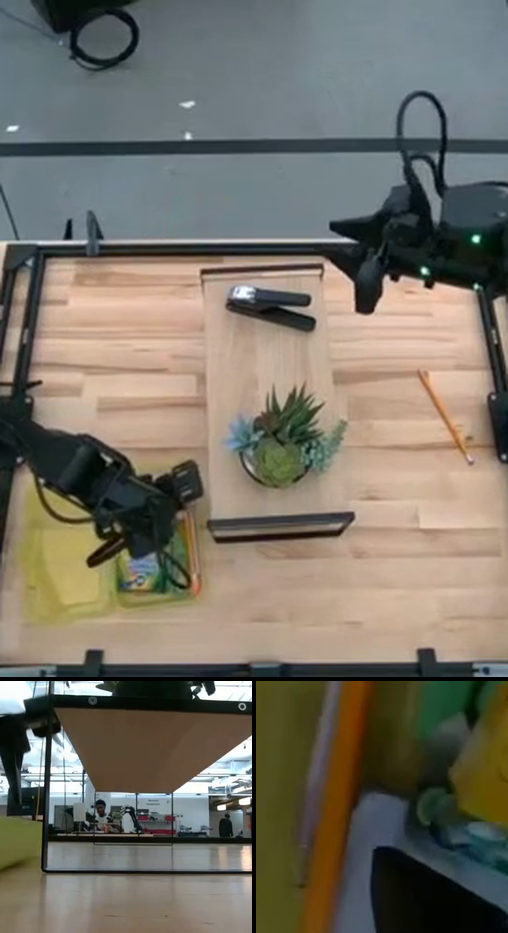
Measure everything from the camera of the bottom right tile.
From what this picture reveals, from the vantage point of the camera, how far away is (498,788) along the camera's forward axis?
4.31 inches

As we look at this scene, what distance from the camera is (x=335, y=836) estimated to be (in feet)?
0.52

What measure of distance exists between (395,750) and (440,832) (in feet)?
0.10

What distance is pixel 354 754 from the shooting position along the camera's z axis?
0.15 metres

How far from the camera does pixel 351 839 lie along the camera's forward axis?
16.1 cm

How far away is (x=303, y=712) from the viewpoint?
6.32 inches

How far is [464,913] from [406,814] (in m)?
0.07

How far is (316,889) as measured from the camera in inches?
6.40

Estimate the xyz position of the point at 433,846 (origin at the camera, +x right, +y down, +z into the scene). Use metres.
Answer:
(0.013, 0.010, 0.154)

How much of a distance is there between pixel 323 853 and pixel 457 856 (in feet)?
0.12

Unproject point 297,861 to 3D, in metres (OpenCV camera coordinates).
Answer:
(-0.026, 0.017, 0.168)

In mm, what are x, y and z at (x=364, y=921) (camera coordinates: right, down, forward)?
(-6, 34, 168)

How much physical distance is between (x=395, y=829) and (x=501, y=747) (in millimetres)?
55

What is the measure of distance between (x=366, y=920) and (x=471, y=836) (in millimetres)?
59

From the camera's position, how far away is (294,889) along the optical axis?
173mm

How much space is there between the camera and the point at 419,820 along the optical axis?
0.500 ft

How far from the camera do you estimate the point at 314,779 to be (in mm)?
159
